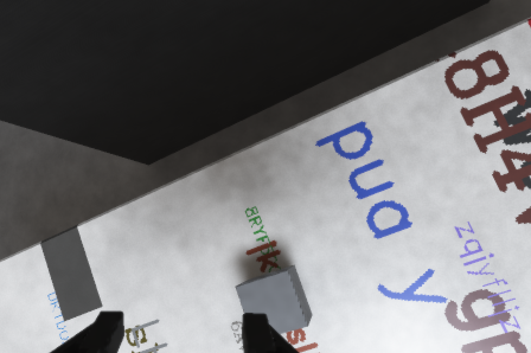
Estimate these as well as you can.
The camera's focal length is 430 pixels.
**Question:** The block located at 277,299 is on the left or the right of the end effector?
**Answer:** right

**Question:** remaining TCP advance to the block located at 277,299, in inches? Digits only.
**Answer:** 2.3

